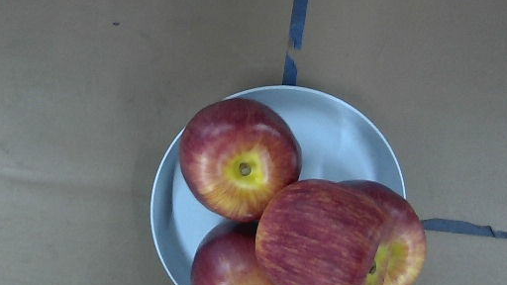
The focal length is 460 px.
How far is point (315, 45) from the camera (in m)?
0.328
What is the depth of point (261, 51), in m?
0.328
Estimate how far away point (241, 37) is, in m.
0.327
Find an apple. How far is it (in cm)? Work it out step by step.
Position in the image: (241, 152)
Opposite edges: (196, 196), (278, 114)
Size in pixels = sqrt((278 - 196)^2 + (196 - 114)^2) = 116 px
True size: about 7.0 cm
Distance = focal length * true size / size in pixels = 460 * 7.0 / 116 = 27.8 cm
